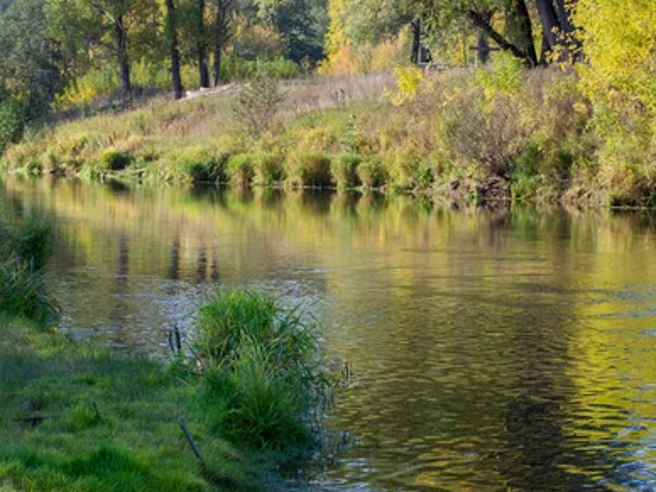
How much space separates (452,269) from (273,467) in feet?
46.1

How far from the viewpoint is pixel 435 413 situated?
12.4 meters

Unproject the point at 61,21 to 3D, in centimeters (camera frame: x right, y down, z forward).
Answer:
(-1558, -1318, 6916)

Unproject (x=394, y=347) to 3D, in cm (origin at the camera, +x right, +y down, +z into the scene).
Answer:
(92, 139, 1600)

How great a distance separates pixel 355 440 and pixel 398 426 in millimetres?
642

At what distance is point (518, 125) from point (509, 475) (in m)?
32.9

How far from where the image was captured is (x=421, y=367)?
14.7 metres

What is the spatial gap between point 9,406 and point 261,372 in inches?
94.6

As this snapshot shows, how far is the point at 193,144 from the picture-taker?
59.1 meters

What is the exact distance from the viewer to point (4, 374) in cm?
1169

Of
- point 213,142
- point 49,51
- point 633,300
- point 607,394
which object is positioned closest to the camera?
point 607,394

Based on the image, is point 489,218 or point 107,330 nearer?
point 107,330

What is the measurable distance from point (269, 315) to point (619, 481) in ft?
16.3

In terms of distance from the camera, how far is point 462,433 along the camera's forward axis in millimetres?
11587

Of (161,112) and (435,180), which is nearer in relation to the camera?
(435,180)

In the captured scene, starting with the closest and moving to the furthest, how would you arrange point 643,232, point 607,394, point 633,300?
1. point 607,394
2. point 633,300
3. point 643,232

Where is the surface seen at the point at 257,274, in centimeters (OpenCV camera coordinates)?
(-140, 57, 2342)

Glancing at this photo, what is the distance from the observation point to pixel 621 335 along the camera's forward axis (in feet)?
54.9

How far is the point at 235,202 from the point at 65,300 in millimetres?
24470

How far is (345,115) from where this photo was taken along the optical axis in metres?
53.3

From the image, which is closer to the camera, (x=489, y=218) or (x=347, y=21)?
(x=489, y=218)

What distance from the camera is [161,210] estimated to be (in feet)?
132

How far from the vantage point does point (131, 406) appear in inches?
436
